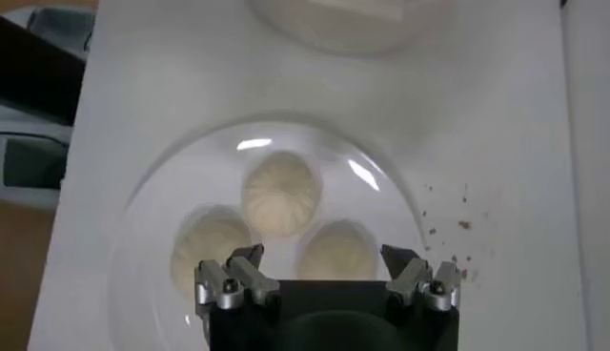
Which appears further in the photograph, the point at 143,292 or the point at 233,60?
the point at 233,60

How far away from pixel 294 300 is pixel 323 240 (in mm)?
187

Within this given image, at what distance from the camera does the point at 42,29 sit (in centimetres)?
88.8

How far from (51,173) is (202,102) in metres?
0.71

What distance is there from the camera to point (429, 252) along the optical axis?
346mm

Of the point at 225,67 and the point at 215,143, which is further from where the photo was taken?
the point at 225,67

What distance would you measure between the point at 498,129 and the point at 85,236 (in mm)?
476

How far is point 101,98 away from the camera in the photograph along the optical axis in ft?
1.11

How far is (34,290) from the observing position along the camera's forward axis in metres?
0.93

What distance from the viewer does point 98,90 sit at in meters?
0.34

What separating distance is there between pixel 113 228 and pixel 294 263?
18.9 centimetres

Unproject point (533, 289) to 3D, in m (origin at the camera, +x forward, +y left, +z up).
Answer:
(0.350, -0.255, -0.127)

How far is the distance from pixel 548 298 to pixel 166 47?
52.0 centimetres

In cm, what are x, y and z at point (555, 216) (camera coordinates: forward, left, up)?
(36.6, -29.2, -4.6)

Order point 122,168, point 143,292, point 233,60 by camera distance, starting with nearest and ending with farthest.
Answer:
point 143,292 → point 122,168 → point 233,60

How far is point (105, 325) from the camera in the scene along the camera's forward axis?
302 millimetres

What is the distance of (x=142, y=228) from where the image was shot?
0.30m

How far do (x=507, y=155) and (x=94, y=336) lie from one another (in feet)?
1.60

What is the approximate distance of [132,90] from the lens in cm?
34.3

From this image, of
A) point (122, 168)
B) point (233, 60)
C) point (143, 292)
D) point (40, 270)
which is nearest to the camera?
point (143, 292)

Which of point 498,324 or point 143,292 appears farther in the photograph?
point 498,324

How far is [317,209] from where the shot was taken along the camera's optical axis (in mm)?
338

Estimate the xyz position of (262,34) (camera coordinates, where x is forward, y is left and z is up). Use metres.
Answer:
(0.369, 0.055, 0.168)
